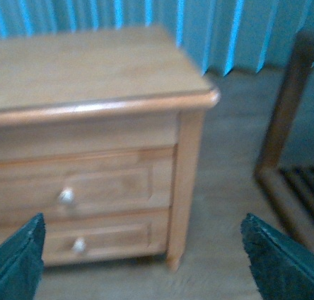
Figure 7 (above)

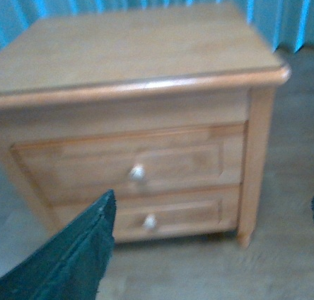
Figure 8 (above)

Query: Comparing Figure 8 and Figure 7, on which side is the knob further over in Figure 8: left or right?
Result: right
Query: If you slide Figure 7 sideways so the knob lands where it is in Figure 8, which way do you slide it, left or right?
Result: right
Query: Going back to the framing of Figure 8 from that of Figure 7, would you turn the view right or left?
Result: left
